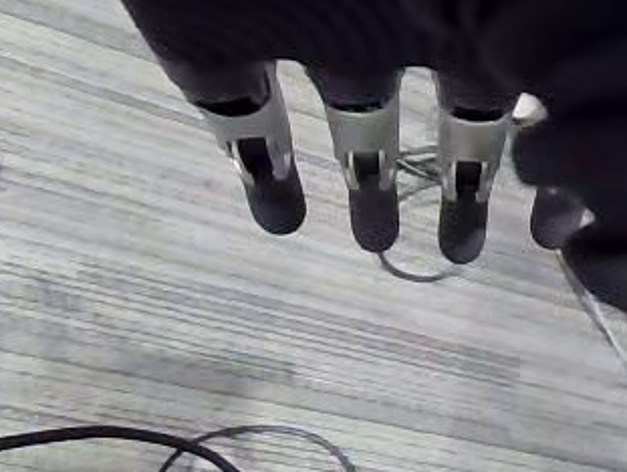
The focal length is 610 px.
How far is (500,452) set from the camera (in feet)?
1.914

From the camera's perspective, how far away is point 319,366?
58.7 centimetres

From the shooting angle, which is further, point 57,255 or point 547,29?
point 57,255

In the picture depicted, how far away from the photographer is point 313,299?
1.988ft

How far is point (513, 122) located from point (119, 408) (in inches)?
19.33

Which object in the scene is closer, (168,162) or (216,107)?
(216,107)

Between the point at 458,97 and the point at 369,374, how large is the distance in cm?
50.6

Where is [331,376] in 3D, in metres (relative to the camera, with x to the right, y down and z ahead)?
(0.018, 0.134, 0.585)

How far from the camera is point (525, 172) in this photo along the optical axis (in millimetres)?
70

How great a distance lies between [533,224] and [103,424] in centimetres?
48.5

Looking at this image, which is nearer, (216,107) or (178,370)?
(216,107)

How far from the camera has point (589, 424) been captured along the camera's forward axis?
604 millimetres

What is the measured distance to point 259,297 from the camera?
0.598m

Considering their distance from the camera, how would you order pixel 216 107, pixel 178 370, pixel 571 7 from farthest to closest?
pixel 178 370 → pixel 216 107 → pixel 571 7

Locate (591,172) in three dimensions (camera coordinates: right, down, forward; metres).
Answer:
(0.028, -0.007, 0.058)

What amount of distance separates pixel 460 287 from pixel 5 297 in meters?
0.408

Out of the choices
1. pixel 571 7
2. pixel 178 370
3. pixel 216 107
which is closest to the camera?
pixel 571 7

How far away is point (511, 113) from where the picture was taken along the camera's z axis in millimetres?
134

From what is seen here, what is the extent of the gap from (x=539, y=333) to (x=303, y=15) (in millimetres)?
617

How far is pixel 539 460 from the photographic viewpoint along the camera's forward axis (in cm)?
58.6

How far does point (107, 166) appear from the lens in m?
0.615

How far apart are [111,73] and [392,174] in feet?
1.770

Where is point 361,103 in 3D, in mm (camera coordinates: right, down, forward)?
(9, -24, 117)
